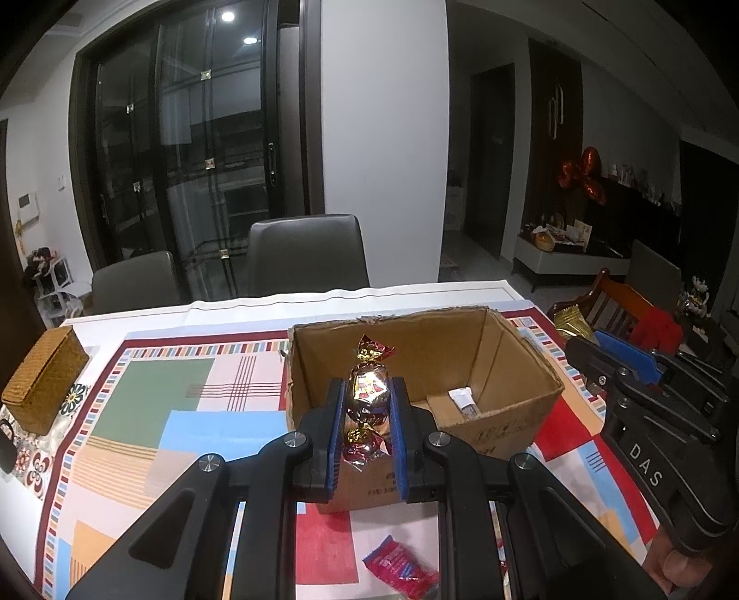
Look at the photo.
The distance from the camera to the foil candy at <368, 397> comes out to 107 millimeters.
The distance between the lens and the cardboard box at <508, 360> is 290 millimeters.
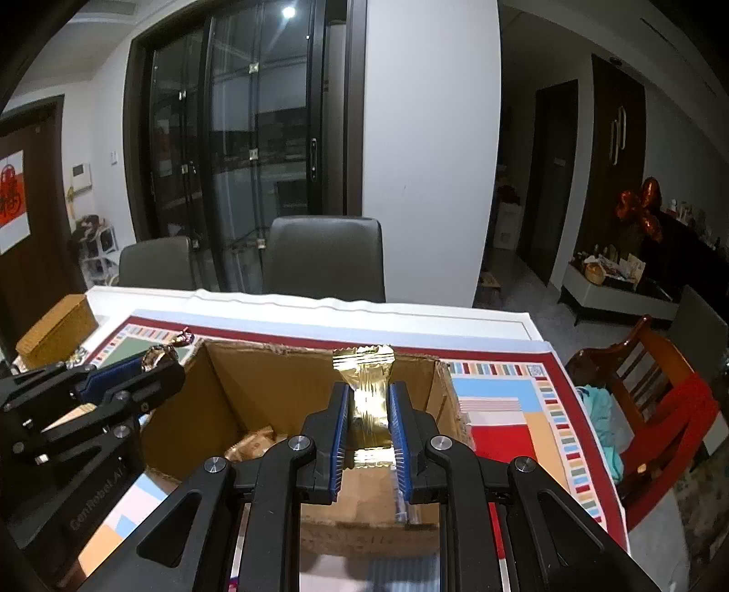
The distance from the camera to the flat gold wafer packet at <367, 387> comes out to 123 millimeters.
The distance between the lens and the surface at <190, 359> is 223 millimeters.
